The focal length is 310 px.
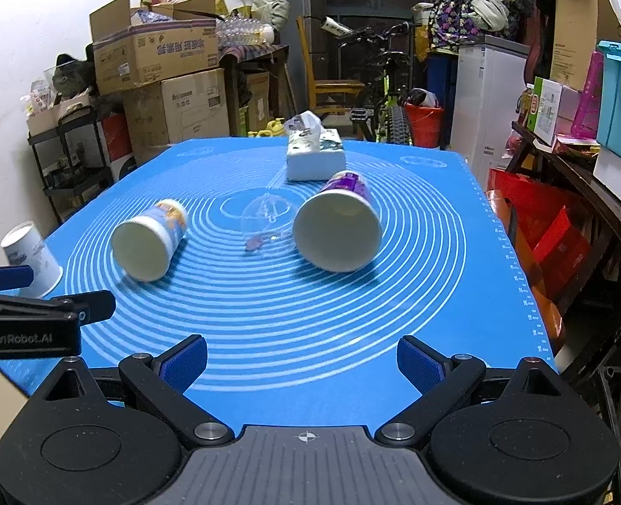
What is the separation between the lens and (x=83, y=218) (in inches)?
17.39

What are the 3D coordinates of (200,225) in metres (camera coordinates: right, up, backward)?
(-0.142, 0.036, -0.394)

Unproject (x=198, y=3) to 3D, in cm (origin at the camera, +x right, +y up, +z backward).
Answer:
(-49.3, 112.4, -103.1)

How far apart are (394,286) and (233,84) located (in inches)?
53.87

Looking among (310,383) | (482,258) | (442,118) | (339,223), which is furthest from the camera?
(442,118)

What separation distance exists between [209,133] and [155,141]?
0.850ft

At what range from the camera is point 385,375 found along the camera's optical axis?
0.215 metres

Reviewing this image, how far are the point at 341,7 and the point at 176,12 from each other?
6.800ft

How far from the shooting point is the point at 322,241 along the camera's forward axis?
11.67 inches

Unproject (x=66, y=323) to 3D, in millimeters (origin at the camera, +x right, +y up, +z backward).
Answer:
(-118, -33, -118)

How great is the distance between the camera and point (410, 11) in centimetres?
227.1

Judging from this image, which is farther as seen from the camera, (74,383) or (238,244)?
(238,244)

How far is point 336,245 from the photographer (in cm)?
29.6

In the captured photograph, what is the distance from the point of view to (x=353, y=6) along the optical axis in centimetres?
236.1

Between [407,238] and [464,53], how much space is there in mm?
1721

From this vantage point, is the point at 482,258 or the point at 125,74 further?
the point at 125,74

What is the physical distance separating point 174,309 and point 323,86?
2.061 metres

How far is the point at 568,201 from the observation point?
779 mm

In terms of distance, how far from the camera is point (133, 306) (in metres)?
0.275

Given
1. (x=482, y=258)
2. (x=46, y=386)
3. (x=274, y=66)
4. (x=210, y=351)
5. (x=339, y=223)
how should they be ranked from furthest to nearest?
1. (x=274, y=66)
2. (x=482, y=258)
3. (x=339, y=223)
4. (x=210, y=351)
5. (x=46, y=386)

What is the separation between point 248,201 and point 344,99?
2.648 m

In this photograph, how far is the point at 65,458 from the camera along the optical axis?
3.5 cm

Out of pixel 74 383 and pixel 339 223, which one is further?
pixel 339 223
